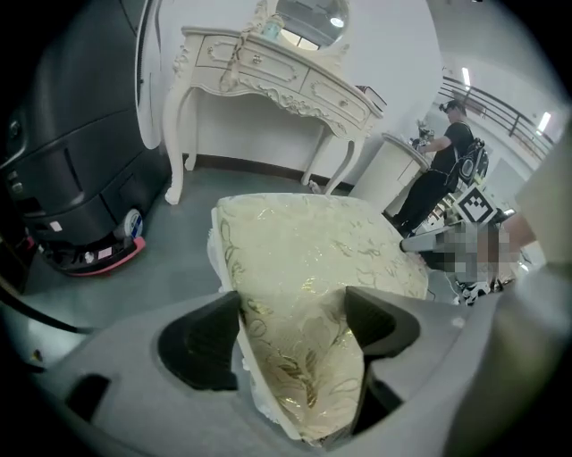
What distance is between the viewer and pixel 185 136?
2.005 ft

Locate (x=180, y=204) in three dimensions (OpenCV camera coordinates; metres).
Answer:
(-0.561, -0.107, 0.580)

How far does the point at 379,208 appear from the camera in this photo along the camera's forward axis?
1167 mm

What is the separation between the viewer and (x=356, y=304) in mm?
78

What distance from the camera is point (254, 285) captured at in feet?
0.310

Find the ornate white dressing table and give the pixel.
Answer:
(267, 67)

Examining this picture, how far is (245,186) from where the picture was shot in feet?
2.907

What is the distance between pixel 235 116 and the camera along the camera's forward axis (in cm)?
69.0

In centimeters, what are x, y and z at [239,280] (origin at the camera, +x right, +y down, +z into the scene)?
(-3.8, 4.2, 9.5)

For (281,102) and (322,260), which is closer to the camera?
(322,260)

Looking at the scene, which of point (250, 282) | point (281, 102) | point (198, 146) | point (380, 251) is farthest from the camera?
point (198, 146)

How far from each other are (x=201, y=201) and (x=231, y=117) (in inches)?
22.39

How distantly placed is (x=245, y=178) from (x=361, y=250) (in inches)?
38.37

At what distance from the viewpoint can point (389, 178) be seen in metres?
0.974

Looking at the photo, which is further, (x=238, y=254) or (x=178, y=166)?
(x=178, y=166)

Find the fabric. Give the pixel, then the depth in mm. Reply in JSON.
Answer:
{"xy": [313, 260], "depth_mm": 112}

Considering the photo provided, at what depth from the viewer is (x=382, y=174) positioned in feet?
3.302

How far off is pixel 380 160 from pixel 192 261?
149.1 cm

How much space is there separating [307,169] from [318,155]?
6.02 inches
